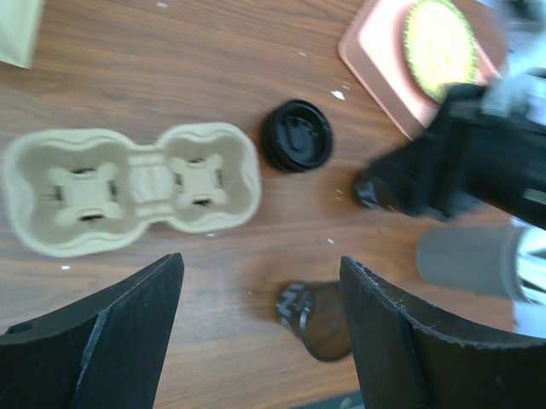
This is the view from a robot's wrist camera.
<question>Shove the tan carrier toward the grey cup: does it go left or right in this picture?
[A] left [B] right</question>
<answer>[B]</answer>
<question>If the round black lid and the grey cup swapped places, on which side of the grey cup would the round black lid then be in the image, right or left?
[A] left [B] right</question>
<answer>[B]</answer>
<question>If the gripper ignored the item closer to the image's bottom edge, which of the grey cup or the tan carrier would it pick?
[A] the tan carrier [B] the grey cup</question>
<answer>[A]</answer>
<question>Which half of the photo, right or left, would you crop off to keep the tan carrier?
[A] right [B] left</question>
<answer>[A]</answer>
